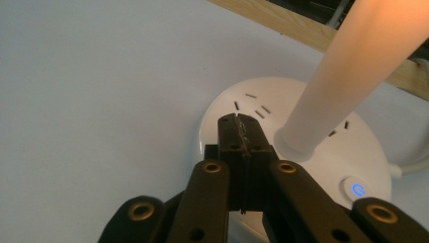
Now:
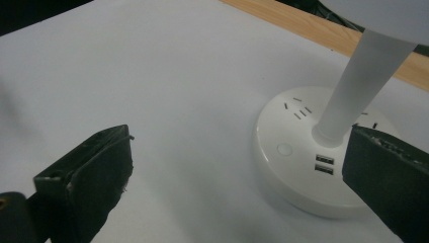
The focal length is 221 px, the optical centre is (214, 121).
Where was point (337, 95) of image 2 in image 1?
[314, 90]
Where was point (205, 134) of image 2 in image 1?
[128, 151]
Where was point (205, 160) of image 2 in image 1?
[128, 193]
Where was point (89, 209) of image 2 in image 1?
on the gripper
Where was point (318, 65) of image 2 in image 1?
[268, 51]
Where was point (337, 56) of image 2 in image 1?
[287, 41]
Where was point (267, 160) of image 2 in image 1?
hidden
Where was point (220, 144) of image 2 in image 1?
[149, 165]
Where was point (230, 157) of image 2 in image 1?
[164, 183]
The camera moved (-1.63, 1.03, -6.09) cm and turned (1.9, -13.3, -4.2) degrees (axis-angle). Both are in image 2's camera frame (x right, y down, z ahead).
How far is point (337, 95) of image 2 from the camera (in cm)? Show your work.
Match in image 1: (314, 90)
Lens distortion: small
Corrected for the turn = (314, 90) rotated by (-1.9, 13.3, 4.2) degrees = (386, 104)
Disparity in x = 386 - 337 = 49 px
Pixels from centre = 386 - 214 = 172 px
Depth = (focal length · move right - pixels from centre · move ahead) / disparity = (221 · (-1.63) - 172 · (-6.09)) / 49 = (-360.23 - (-1047.48)) / 49 = 687.25 / 49 = 14.0 cm
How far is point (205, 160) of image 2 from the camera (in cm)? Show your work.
Match in image 1: (128, 193)
Lens distortion: small
Corrected for the turn = (128, 193) rotated by (-1.9, 13.3, 4.2) degrees = (178, 192)
Disparity in y = 192 - 160 = 32 px
Pixels from centre = 192 - 121 = 71 px
Depth = (focal length · move down - pixels from centre · move ahead) / disparity = (221 · 1.03 - 71 · (-6.09)) / 32 = (227.63 - (-432.39)) / 32 = 660.02 / 32 = 20.6 cm
